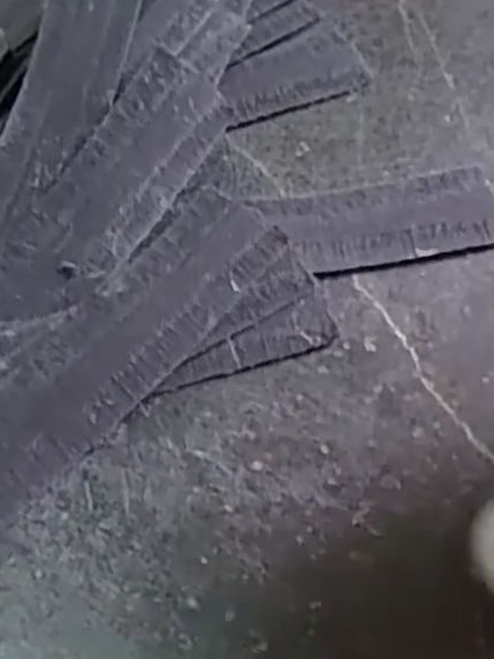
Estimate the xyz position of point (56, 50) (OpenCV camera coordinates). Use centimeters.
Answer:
(-6.5, -9.5, 27.5)

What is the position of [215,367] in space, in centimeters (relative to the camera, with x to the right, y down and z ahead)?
(-0.9, 1.1, 24.0)

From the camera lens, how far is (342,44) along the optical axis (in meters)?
0.32

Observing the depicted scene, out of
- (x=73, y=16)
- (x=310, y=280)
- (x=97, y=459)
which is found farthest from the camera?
(x=73, y=16)

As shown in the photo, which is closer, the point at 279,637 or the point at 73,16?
the point at 279,637

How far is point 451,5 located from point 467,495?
7.99 inches

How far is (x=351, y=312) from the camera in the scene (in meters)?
0.25

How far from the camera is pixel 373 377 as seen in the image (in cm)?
24.0

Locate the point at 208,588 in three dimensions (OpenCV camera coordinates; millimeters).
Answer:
(-10, 67, 207)

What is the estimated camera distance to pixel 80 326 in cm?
23.7

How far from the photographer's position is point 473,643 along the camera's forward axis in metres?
0.20

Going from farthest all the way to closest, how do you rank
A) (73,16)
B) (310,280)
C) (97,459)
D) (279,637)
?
(73,16) > (310,280) > (97,459) > (279,637)

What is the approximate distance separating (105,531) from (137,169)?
116 millimetres

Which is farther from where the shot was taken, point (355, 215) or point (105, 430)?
point (355, 215)

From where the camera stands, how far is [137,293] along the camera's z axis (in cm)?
24.3

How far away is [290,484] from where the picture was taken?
22.2 centimetres

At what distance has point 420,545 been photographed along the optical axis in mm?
213

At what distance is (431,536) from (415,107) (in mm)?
159

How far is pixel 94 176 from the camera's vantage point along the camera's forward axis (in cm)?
25.6

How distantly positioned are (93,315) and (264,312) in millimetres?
52

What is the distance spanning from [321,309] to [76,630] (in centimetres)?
11.6

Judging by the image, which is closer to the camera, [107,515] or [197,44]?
[107,515]

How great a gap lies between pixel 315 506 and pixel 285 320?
58 mm
